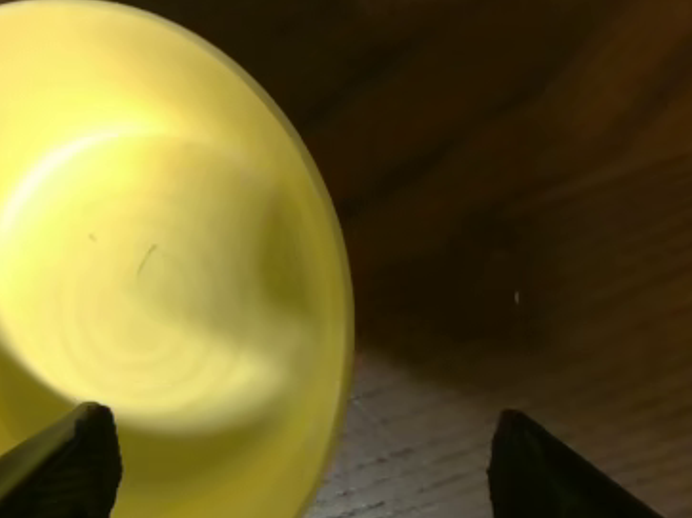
[request] For this image, is point (363, 189) less than 30 centimetres away from the camera? Answer yes or no.
[reply] yes
[request] Depth estimate for point (248, 54), please. Give it in cm. Tell me briefly.
[reply] Roughly 15.2 centimetres from the viewpoint.
[request] Point (502, 147) is how far from point (481, 178) (cm)? Tell me briefly.
[reply] I'd say 0.8 centimetres.
[request] What's the distance to point (670, 254) from the camera position (cm)? Tell me briefly.
[reply] Close to 13.9 centimetres.
[request] Camera distance of point (597, 389) (cm)? Tell me briefly.
[reply] Looks like 14.0 centimetres.
[request] Say the depth of point (277, 250). Give it in cm. Tell me briefly.
[reply] About 14.8 centimetres.
